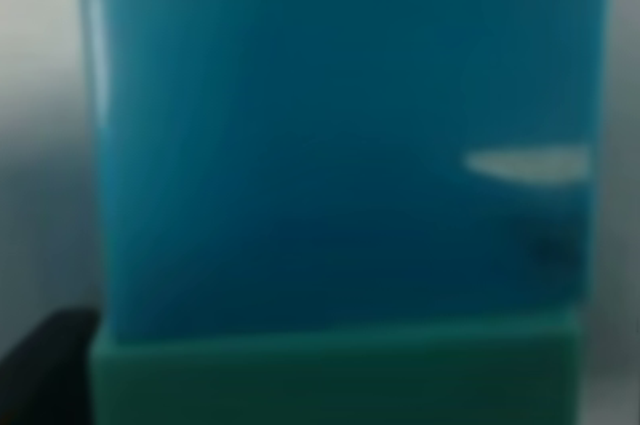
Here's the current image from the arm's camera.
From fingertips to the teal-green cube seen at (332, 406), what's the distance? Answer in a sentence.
The distance separating the teal-green cube seen at (332, 406) from the fingertips is 0.034 m.
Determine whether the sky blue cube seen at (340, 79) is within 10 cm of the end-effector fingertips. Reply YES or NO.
YES
